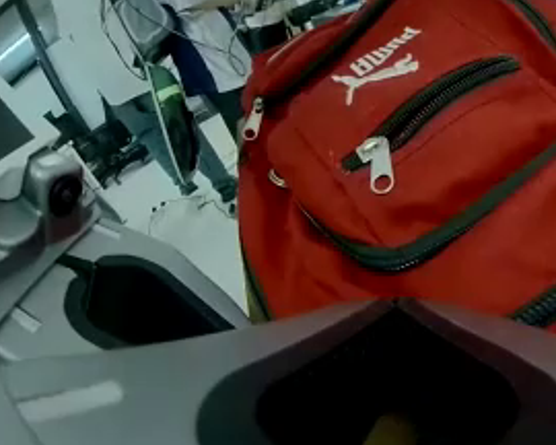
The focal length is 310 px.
Question: How far is point 250,118 from me, looking through this camera in meters? Reply in plain English.
Answer: Seen from the camera, point 250,118 lies at a depth of 0.301 m.

Question: How far is point 196,295 from me, looking through this camera in meters? Reply in plain English.
Answer: Seen from the camera, point 196,295 lies at a depth of 0.161 m.

Question: How far is point 464,231 from me, looking through this camera in meters? Reply in plain English.
Answer: Seen from the camera, point 464,231 lies at a depth of 0.132 m.

Question: How far is point 542,38 from me, looking through this camera in meters? Reply in plain English.
Answer: Seen from the camera, point 542,38 lies at a depth of 0.125 m.

Question: How far is point 554,120 from me, looking through this camera in meters? Reply in plain English.
Answer: Seen from the camera, point 554,120 lies at a depth of 0.122 m.

Question: How far is point 530,235 from me, looking through this camera in meters? Reply in plain English.
Answer: Seen from the camera, point 530,235 lies at a depth of 0.108 m.

Question: What's the distance from my viewpoint to point 381,1 in meters? Reply in plain English.
Answer: The estimated depth of point 381,1 from the camera is 0.216 m.

